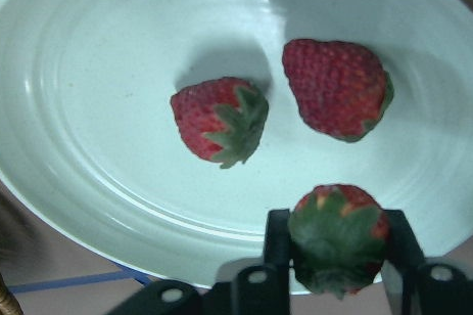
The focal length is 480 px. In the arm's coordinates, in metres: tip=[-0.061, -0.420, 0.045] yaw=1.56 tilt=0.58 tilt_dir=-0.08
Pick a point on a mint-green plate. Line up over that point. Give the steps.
Mint-green plate: pixel (82, 28)
Going straight down, the gripper lands at: (337, 234)
Error right in the picture ≈ -0.083 m
Error up in the picture ≈ 0.055 m
Picture right, in the arm's axes = (cos(yaw), sin(yaw)) = (cos(1.56), sin(1.56)) = (0.011, 1.000)
Picture up, in the arm's axes = (-sin(yaw), cos(yaw)) = (-1.000, 0.011)
Move = error right * picture right + error up * picture up = -0.083 * (0.011, 1.000) + 0.055 * (-1.000, 0.011) = (-0.056, -0.082) m
New position = tip + move = (-0.061, -0.420) + (-0.056, -0.082) = (-0.117, -0.502) m
Length of the move = sqrt((-0.056)^2 + (-0.082)^2) = 0.099 m
Lined up before the move (within 0.02 m)? 0.099 >= 0.02, so no
